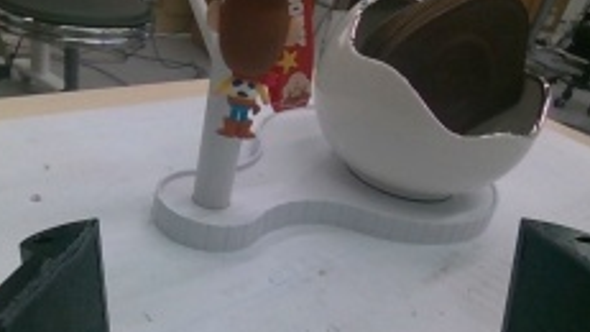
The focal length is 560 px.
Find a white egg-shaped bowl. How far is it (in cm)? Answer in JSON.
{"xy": [425, 164], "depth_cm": 30.4}
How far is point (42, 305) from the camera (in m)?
0.079
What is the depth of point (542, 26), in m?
3.760
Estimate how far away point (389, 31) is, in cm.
30.7
